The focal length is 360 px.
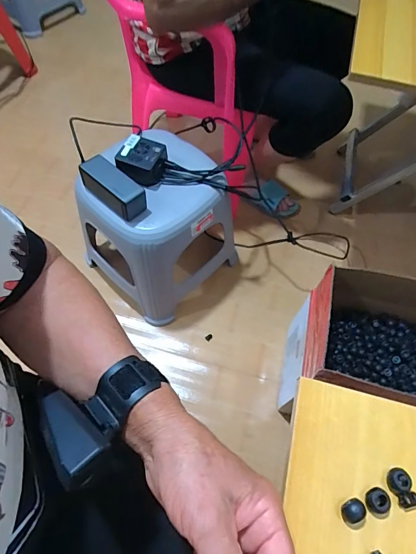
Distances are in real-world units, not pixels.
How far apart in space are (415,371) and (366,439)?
0.439m

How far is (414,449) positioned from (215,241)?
759 mm

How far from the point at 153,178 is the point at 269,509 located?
0.591 meters

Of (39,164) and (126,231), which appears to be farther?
(39,164)

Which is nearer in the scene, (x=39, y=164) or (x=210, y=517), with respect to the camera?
(x=210, y=517)

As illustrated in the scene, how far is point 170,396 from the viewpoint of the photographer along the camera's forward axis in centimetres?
26.4

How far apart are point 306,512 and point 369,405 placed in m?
0.104

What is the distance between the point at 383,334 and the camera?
0.695 metres

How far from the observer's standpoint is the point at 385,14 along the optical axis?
2.123 feet

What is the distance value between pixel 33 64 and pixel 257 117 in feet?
3.104

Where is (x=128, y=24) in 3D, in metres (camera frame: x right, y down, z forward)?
(-0.157, -0.496, 0.705)

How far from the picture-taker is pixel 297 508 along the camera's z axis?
0.283m

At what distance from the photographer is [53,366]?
0.296m

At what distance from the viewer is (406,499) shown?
0.282 meters

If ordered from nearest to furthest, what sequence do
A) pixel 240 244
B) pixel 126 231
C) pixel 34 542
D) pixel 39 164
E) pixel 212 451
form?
1. pixel 212 451
2. pixel 34 542
3. pixel 126 231
4. pixel 240 244
5. pixel 39 164

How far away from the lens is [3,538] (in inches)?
9.95

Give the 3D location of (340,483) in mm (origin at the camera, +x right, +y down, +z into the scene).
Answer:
(108, 168, 293)

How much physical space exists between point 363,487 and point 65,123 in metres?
1.230

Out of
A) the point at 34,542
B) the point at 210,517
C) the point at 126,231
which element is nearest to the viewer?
the point at 210,517

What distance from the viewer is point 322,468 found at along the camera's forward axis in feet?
0.976

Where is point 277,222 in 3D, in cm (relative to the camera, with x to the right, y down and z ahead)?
(19.9, -15.6, 103.0)

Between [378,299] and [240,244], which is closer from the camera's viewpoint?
[378,299]

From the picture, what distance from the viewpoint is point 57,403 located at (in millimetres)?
267
